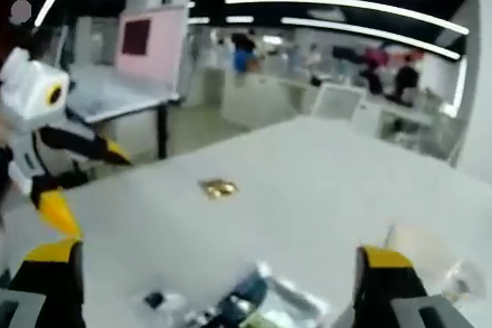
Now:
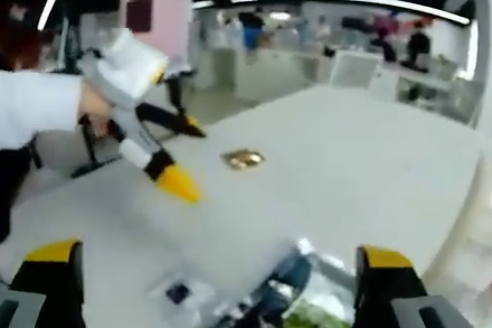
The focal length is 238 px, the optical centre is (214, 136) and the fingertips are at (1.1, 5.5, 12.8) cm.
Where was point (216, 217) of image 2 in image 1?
[190, 238]
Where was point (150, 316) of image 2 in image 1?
[130, 317]
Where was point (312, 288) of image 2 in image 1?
[267, 305]
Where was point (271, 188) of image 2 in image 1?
[241, 216]
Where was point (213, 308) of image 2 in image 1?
[183, 314]
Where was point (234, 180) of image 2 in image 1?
[208, 207]
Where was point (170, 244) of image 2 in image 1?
[149, 259]
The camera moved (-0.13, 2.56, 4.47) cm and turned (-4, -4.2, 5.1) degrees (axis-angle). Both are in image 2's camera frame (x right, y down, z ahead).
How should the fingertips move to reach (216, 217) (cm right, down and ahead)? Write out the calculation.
Same point in image 1: (190, 238)
Lens distortion: small
Corrected for the turn = (190, 238) rotated by (4, 4.2, -5.1) degrees = (216, 219)
Disparity in y = 219 - 217 = 2 px, too small to triangulate
Depth ≈ 29.2 cm
Right of the camera ≈ 0.2 cm
Down from the camera ≈ 10.3 cm
Offset = (right, down, depth) - fingertips = (0.2, 10.3, 29.2) - (1.1, 5.5, 12.8) = (-0.9, 4.8, 16.4) cm
Between the fingers? no
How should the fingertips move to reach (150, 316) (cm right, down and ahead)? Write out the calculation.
Same point in image 1: (130, 317)
Lens distortion: too large to triangulate
Depth ≈ 16.6 cm
Right of the camera ≈ -5.9 cm
Down from the camera ≈ 16.4 cm
Offset = (right, down, depth) - fingertips = (-5.9, 16.4, 16.6) - (1.1, 5.5, 12.8) = (-7.0, 10.9, 3.8) cm
Between the fingers? no
